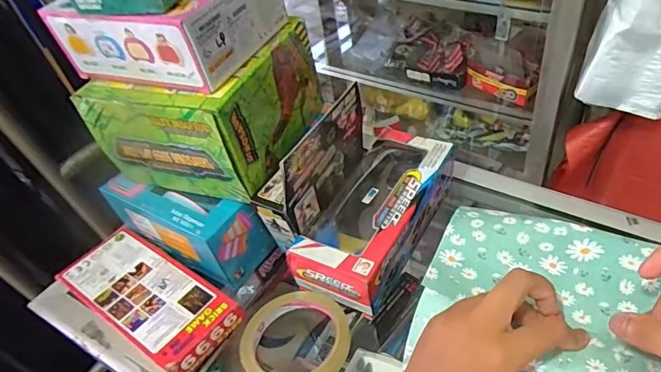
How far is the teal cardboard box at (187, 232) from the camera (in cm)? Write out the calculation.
Edges: (118, 174), (258, 267)
Physical size ≈ 17.2 cm
Apparent size = √((258 − 118)² + (267 − 174)²) = 168 px
Focal length ≈ 460 px
Depth = focal length × physical size ÷ apparent size = 460 × 17.2 ÷ 168 = 47.1 cm
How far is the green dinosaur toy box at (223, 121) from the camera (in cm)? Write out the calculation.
Edges: (98, 146), (317, 75)
Physical size ≈ 22.3 cm
Apparent size = √((317 − 98)² + (146 − 75)²) = 230 px
Depth = focal length × physical size ÷ apparent size = 460 × 22.3 ÷ 230 = 44.6 cm
